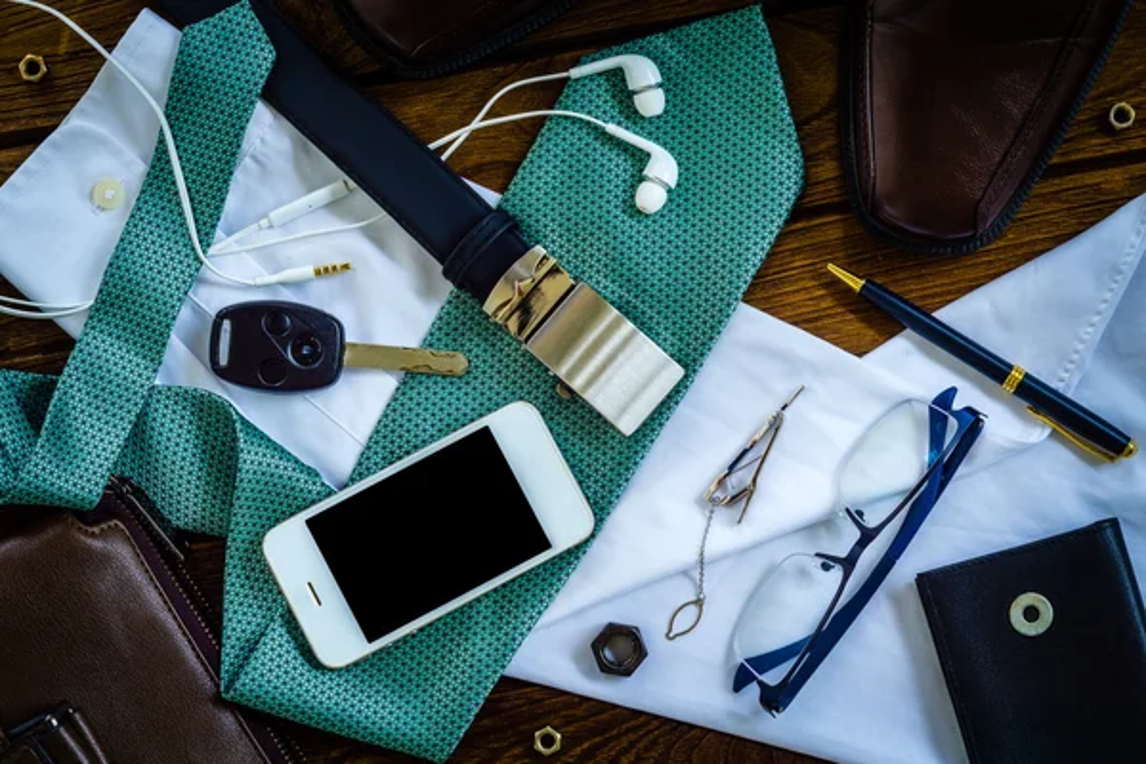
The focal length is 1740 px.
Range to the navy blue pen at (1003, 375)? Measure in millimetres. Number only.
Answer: 665
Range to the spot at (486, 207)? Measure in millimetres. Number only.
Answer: 668
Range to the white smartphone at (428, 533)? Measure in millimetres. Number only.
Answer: 670
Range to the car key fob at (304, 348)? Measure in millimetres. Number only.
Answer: 672
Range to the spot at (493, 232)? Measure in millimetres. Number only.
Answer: 662
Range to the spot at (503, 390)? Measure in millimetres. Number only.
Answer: 678
